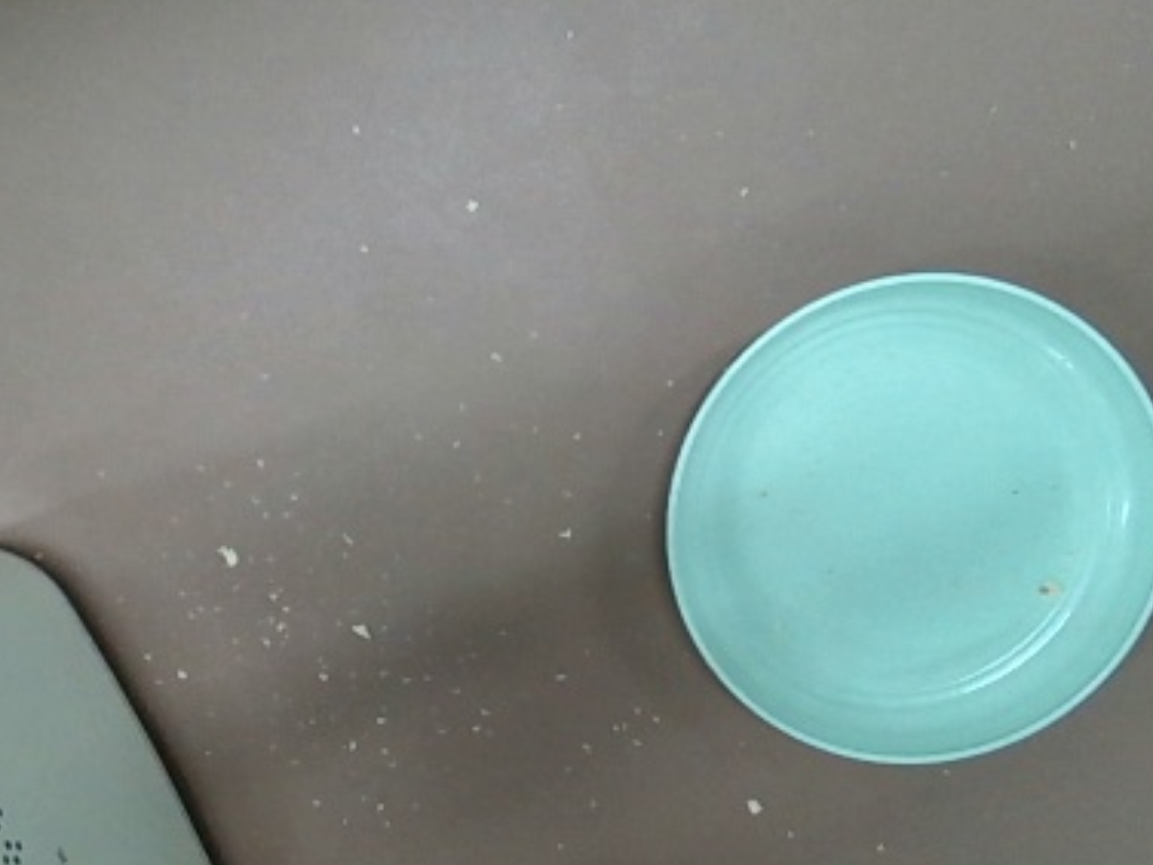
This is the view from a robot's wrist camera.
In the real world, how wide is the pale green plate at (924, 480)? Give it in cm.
19.9 cm or so.
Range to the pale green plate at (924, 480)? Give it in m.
The depth is 0.483 m.
